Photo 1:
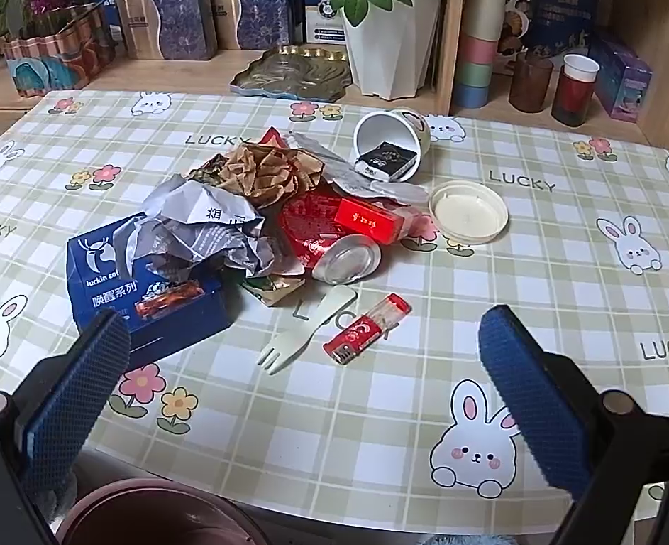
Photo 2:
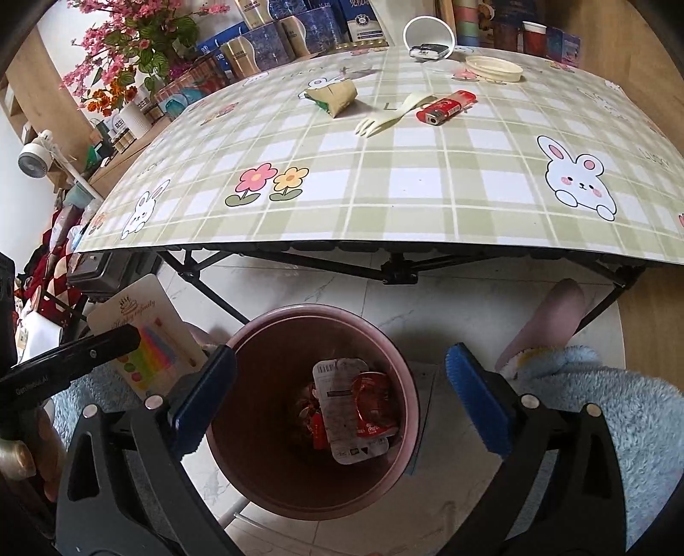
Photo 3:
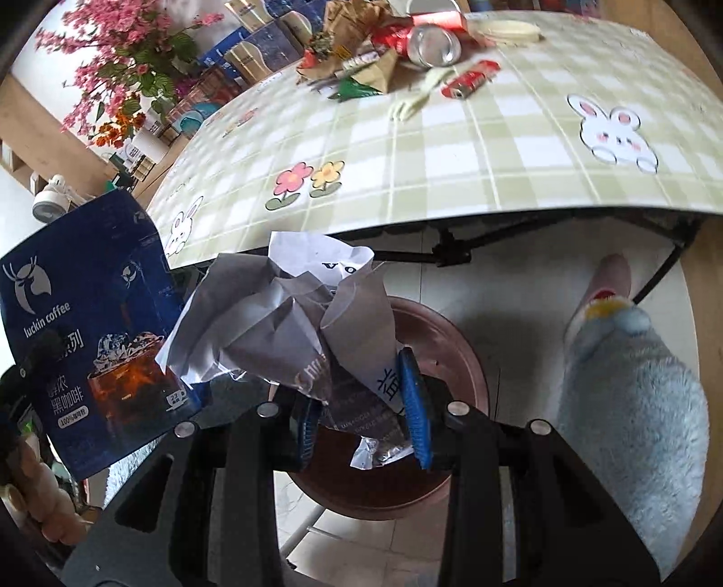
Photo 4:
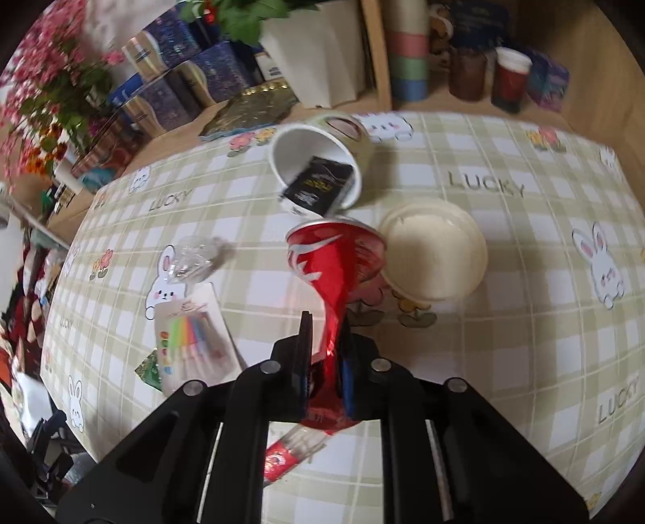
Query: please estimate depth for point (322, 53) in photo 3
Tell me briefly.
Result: The depth is 220 millimeters.
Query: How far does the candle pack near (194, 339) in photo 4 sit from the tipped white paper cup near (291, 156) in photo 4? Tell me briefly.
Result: My estimate is 183 millimeters.
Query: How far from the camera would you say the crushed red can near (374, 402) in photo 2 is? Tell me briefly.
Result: 342 millimeters or so.
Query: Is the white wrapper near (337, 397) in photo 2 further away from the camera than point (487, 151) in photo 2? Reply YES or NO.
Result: YES
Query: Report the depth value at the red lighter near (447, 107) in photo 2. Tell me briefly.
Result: Roughly 197 millimeters from the viewpoint.
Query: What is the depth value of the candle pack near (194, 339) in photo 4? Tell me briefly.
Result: 178 millimeters from the camera.
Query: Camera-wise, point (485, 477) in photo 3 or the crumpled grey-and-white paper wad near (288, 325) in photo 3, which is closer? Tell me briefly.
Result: Point (485, 477) in photo 3, it seems.
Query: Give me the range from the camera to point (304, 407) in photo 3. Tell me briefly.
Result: Approximately 81 millimeters.
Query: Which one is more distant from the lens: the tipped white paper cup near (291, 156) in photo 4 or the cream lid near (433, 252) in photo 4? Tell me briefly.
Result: The tipped white paper cup is the farther one.
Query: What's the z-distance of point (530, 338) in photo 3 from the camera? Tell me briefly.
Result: It's 525 millimeters away.
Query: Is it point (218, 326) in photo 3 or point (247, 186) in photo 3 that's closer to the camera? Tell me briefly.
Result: That's point (218, 326) in photo 3.
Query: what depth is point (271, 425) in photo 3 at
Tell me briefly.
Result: 70 millimeters, roughly.
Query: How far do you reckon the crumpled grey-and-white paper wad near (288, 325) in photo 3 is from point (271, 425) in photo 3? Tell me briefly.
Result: They're about 32 millimeters apart.
